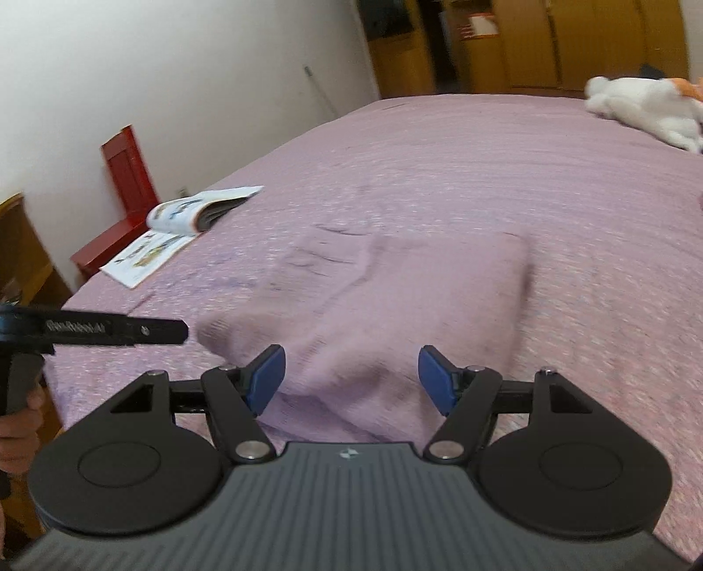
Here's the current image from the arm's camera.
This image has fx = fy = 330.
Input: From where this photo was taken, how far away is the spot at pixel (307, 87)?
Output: 2391 millimeters.
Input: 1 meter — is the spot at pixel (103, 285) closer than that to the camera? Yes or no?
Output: Yes.
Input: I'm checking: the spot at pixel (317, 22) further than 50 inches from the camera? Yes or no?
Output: Yes.
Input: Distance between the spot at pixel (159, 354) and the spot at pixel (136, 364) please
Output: 38 millimeters.
